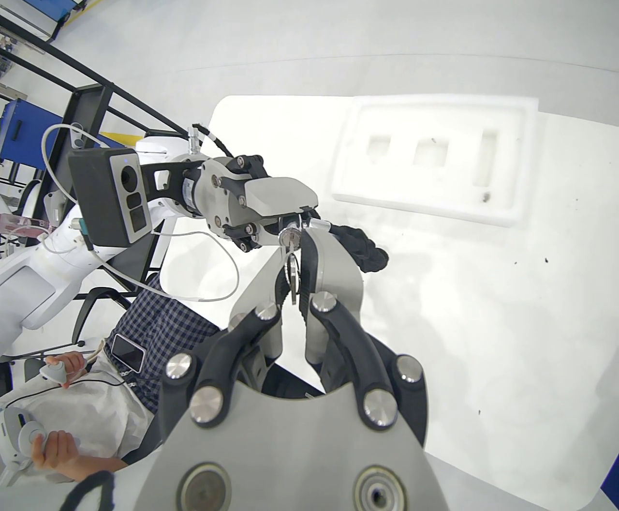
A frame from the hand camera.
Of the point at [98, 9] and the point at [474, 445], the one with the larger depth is the point at [98, 9].
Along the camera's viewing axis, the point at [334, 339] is 75 millimetres out.
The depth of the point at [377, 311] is 430 millimetres.
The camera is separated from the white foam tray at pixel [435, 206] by 377 millimetres.
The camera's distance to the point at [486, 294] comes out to 364 millimetres.
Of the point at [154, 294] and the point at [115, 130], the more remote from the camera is the point at [115, 130].
